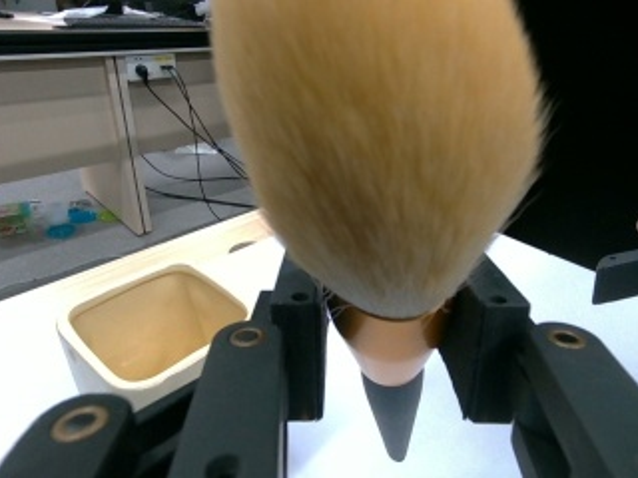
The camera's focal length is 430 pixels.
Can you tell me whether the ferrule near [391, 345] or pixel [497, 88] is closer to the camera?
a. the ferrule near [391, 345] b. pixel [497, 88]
b
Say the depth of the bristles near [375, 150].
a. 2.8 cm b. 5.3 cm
b
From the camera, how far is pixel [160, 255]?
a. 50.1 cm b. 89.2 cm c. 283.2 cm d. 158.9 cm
a
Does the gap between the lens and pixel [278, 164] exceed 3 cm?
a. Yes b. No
a
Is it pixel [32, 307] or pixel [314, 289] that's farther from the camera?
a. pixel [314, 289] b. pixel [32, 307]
b
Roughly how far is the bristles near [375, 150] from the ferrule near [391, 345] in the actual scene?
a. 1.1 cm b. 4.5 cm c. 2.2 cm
b
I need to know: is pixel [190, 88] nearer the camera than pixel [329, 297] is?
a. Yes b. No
b
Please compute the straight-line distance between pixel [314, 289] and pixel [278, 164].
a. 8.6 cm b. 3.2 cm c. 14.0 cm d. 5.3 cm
b
